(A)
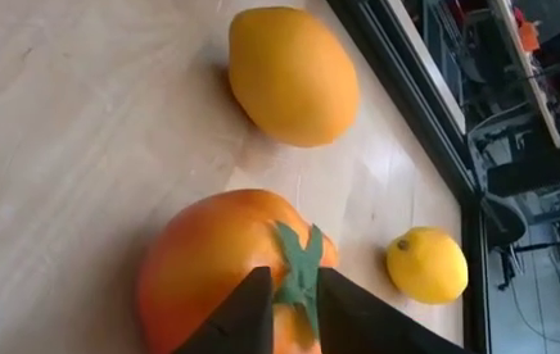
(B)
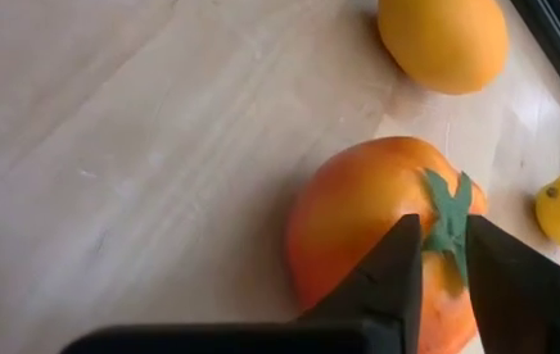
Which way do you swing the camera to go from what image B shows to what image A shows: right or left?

right

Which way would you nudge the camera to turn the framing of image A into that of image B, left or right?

left

